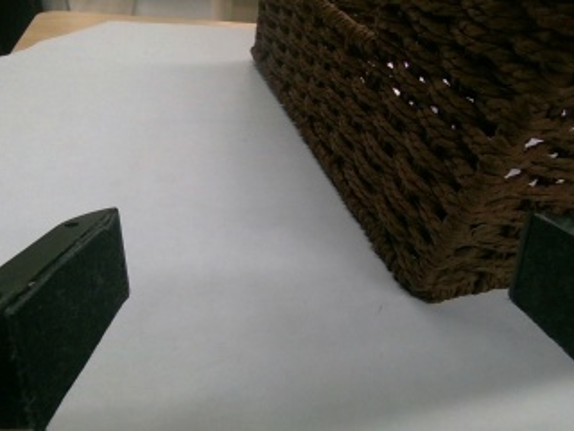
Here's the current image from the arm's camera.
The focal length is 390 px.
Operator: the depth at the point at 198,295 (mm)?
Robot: ~177 mm.
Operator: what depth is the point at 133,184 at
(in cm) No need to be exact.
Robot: ~23 cm.
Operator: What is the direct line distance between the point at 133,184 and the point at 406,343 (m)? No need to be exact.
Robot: ~0.17 m.
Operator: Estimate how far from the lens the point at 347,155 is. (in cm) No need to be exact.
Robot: ~24 cm.
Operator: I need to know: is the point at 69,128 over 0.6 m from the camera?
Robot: No.
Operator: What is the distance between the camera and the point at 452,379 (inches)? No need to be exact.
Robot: ~6 in.
